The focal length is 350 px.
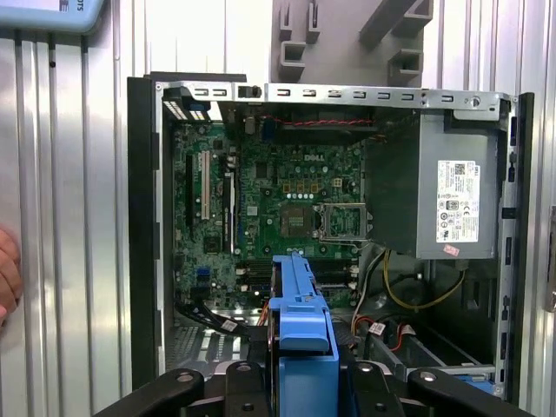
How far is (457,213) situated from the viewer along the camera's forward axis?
0.33m

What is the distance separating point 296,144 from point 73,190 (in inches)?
11.71

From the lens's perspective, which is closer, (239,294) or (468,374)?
(468,374)

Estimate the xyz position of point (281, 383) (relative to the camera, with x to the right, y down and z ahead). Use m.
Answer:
(0.002, 0.060, 0.121)

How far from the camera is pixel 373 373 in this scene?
0.364 ft

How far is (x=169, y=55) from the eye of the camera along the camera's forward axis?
45.0 centimetres

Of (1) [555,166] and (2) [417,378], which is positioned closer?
(2) [417,378]

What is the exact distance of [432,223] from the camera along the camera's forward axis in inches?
12.78

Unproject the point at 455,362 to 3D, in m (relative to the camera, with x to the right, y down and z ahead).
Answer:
(0.182, 0.152, 0.346)

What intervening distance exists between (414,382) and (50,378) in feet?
1.71

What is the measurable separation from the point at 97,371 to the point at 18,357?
0.10 m

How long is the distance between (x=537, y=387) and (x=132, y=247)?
61.8cm

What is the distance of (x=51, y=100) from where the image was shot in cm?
44.0

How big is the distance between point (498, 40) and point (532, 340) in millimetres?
448

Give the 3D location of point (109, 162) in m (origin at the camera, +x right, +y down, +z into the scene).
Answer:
(-0.219, -0.066, 0.450)

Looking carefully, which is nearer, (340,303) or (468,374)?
(468,374)

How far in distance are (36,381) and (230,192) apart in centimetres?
37.6

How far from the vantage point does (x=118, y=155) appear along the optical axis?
17.75 inches

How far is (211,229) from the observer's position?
446 millimetres

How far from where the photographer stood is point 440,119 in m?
0.32

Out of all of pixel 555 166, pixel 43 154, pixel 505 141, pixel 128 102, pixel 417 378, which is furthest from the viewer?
pixel 555 166

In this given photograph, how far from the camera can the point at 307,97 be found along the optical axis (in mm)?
292

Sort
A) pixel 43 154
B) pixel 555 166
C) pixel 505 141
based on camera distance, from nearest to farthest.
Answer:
pixel 505 141 < pixel 43 154 < pixel 555 166
